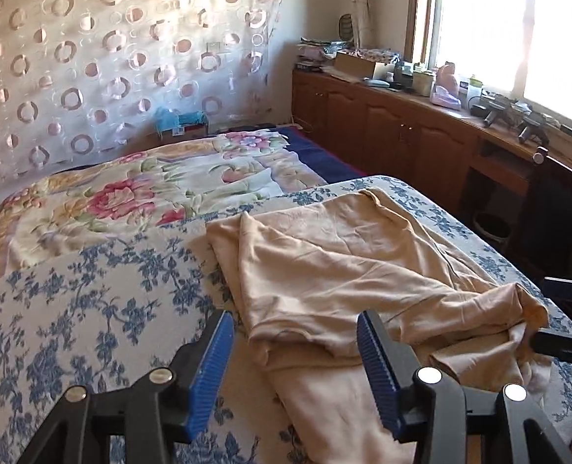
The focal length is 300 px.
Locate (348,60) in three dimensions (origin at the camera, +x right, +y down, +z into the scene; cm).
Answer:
(38.3, -107.5, 165.5)

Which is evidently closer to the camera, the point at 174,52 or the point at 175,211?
the point at 175,211

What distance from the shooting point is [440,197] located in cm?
134.9

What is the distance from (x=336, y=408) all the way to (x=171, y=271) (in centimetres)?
22.0

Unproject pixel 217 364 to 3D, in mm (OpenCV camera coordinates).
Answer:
(-23, 44, 94)

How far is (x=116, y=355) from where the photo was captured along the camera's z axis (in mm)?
224

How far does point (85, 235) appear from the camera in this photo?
0.77 m

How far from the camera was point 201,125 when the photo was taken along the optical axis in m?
1.75

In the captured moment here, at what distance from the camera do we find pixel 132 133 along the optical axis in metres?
1.76

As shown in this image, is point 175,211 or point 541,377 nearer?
point 541,377

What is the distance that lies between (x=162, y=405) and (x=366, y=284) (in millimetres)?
229

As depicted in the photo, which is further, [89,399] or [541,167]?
[541,167]

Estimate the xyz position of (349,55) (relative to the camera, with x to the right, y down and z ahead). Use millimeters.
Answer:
(385, -1108, 1638)

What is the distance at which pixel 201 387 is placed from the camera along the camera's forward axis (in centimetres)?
7.7

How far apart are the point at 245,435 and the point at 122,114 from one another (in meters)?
2.02

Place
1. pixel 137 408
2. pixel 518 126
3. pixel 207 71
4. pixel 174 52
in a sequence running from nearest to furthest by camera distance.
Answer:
pixel 137 408, pixel 518 126, pixel 174 52, pixel 207 71

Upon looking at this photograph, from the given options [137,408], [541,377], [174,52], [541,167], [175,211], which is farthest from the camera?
[174,52]

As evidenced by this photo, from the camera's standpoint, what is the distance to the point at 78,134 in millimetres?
1543

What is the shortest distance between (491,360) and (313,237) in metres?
0.23

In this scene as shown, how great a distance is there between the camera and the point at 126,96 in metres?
1.61

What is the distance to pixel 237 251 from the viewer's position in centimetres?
32.0

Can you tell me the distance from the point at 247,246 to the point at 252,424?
177 millimetres

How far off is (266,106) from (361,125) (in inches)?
31.77
